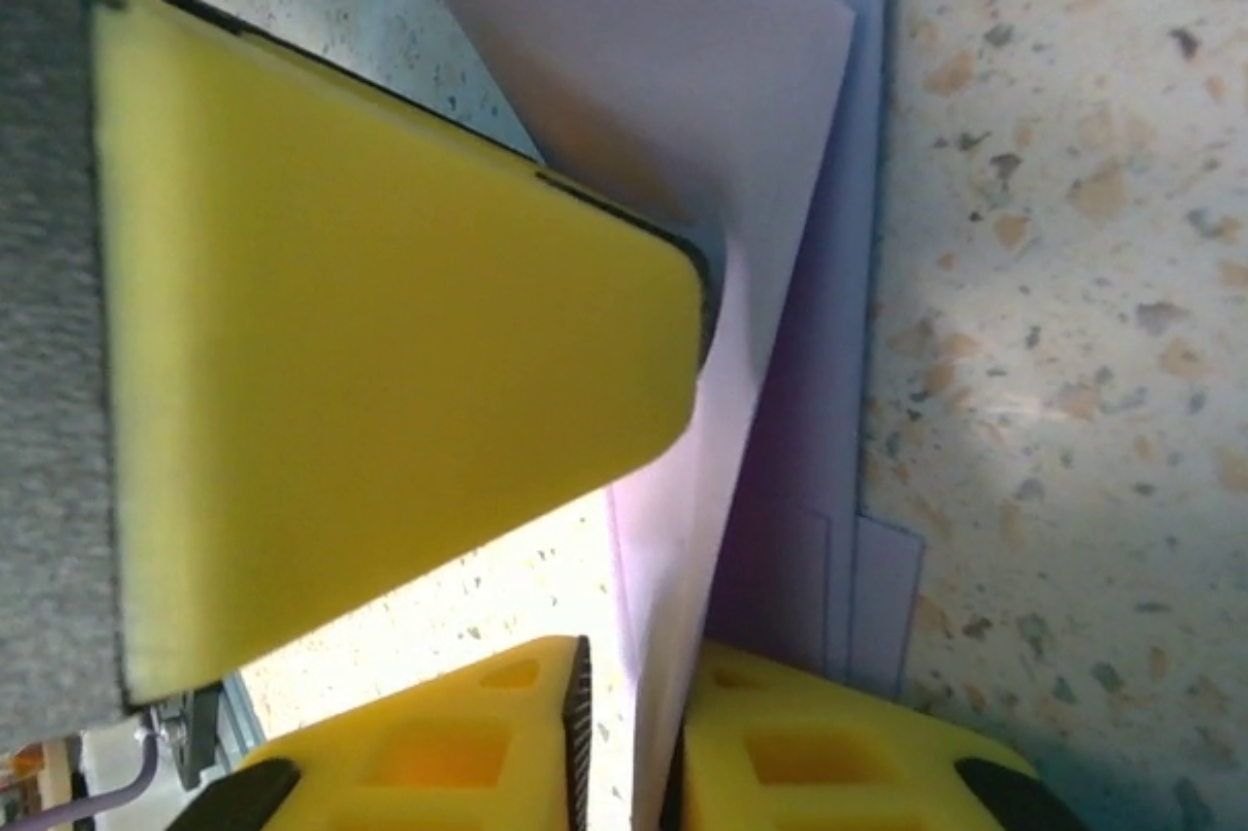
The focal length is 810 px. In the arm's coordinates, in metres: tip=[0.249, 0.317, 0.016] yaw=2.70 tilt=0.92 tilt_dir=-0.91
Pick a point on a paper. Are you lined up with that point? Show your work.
Paper: pixel (671, 69)
Where the gripper would land if lowered straight down: (659, 661)
Gap right in the image ≈ 0.002 m
Gap up in the image ≈ 0.068 m
Image right, in the arm's axes = (cos(yaw), sin(yaw)) = (cos(2.70), sin(2.70)) = (-0.904, 0.427)
Image up, in the arm's axes = (-sin(yaw), cos(yaw)) = (-0.427, -0.904)
Move = gap right * image right + gap up * image up = 0.002 * (-0.904, 0.427) + 0.068 * (-0.427, -0.904) = (-0.031, -0.061) m
Goal = tip + move = (0.249, 0.317) + (-0.031, -0.061) = (0.218, 0.256) m
Distance to move = sqrt((-0.031)^2 + (-0.061)^2) = 0.068 m
Lined up (within 0.02 m)? 0.068 >= 0.02, so no
